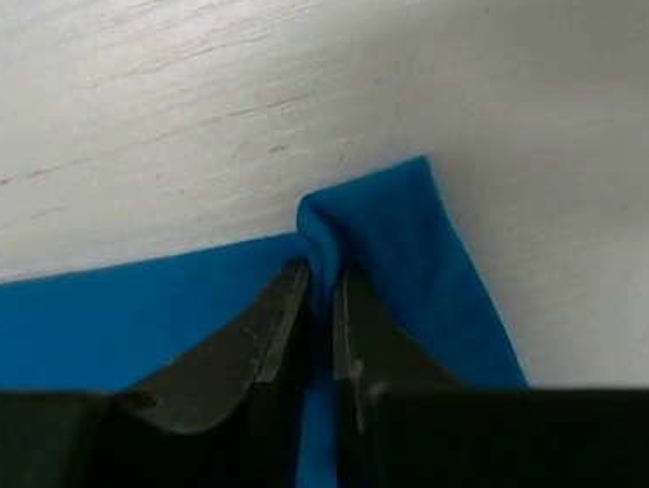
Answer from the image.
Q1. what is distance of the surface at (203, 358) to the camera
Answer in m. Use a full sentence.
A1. In camera coordinates, the surface at (203, 358) has a depth of 0.095 m.

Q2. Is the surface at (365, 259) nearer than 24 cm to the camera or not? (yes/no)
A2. yes

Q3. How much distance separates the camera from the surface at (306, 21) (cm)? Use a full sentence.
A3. The depth of the surface at (306, 21) is 13.6 cm.

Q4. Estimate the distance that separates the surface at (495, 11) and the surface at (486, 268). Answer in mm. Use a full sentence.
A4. The Euclidean distance from the surface at (495, 11) to the surface at (486, 268) measures 56 mm.

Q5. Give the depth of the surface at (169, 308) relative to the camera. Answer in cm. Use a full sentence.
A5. The distance from the camera to the surface at (169, 308) is 16.1 cm.

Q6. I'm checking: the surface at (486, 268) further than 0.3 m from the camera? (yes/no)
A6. no

